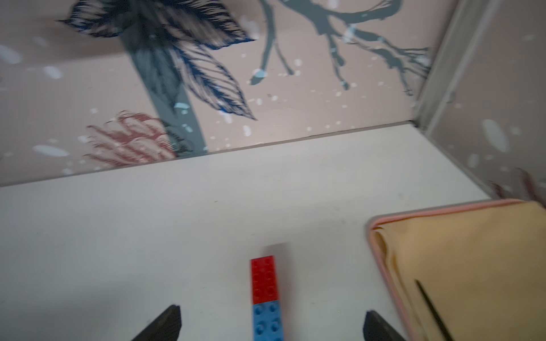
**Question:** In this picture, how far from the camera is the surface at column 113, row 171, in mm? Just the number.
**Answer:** 468

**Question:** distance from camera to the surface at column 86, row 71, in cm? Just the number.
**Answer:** 38.5

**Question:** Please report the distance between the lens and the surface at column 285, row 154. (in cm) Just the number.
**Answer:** 44.9

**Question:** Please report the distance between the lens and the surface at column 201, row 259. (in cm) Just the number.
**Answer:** 29.9

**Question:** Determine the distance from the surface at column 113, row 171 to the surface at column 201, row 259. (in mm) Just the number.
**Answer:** 351

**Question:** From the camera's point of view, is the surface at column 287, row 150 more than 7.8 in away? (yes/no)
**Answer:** Yes.

